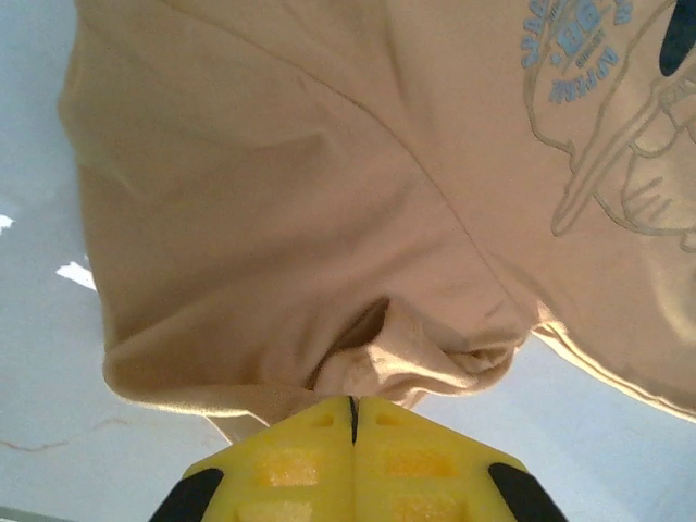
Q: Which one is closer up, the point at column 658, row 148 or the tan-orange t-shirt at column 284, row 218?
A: It's the tan-orange t-shirt at column 284, row 218.
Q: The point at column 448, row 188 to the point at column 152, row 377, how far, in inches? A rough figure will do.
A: Approximately 4 in.
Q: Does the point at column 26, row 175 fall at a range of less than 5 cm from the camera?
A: No.
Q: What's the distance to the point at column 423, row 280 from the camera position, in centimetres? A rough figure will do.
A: The depth is 15 cm.
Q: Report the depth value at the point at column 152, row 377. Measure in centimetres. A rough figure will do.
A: Close to 13 cm.
